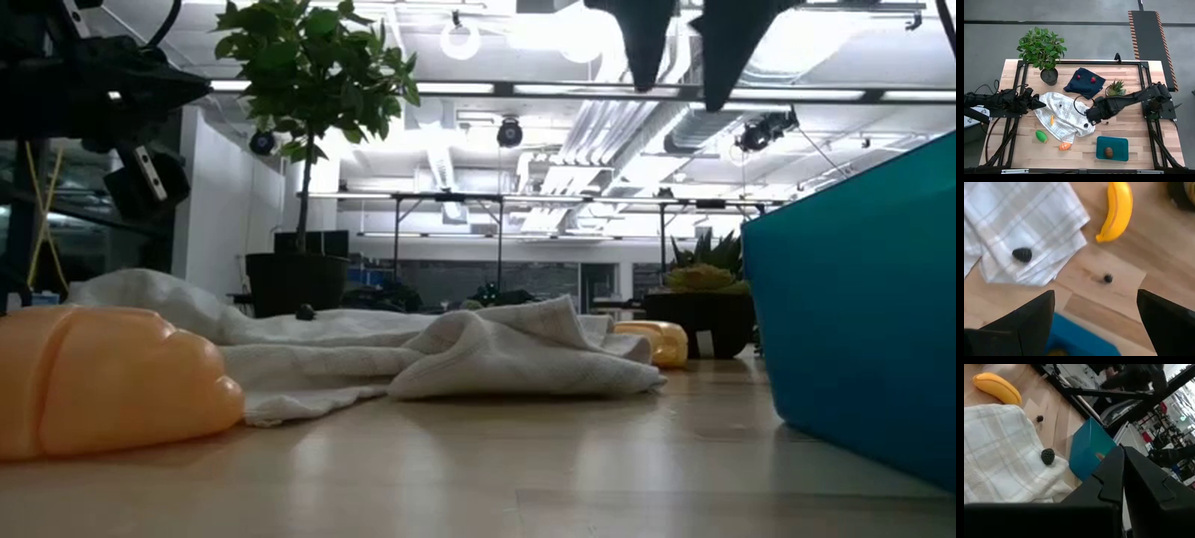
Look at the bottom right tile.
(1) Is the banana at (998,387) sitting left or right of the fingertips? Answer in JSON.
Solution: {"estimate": "left"}
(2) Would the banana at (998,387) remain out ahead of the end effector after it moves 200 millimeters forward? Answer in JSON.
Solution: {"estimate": true}
